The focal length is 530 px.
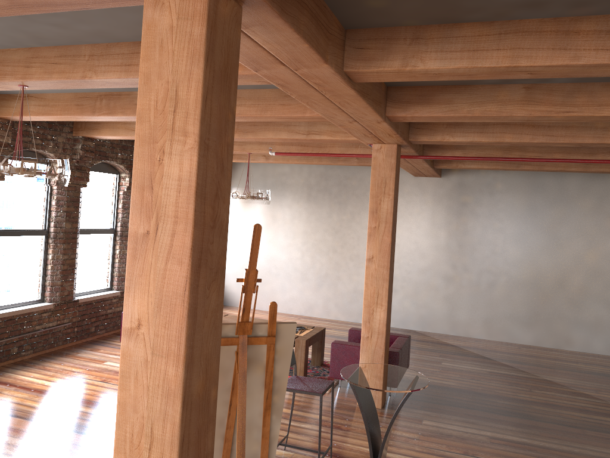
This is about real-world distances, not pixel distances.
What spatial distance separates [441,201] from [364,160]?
2198 mm

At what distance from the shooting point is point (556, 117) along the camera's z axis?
170 inches

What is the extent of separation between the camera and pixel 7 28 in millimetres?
3747

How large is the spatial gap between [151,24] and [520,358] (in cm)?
863

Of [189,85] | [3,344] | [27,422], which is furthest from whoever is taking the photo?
[3,344]

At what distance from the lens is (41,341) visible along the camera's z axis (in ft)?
24.4

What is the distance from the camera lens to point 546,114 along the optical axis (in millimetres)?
4293

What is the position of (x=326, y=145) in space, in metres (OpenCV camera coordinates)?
(0.32, -0.90, 7.97)

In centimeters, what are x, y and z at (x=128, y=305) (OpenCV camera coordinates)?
(-69, 39, 206)

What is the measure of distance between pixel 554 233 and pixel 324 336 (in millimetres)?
5045

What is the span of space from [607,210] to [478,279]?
2596mm

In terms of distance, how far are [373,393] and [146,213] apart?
484 cm

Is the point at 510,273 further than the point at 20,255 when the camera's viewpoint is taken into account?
Yes

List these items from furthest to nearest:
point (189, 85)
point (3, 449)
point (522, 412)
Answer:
point (522, 412) → point (3, 449) → point (189, 85)

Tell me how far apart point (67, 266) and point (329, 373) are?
163 inches

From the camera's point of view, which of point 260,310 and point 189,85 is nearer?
point 189,85

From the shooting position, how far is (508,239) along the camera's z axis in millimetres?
10084

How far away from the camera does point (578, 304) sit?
9.66 metres

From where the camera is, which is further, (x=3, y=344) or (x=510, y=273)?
(x=510, y=273)

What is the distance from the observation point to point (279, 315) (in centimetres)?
1127

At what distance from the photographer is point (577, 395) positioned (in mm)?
7071

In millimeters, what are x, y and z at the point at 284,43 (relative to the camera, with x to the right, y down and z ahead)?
(-106, -833, 2728)

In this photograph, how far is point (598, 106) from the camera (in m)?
4.17
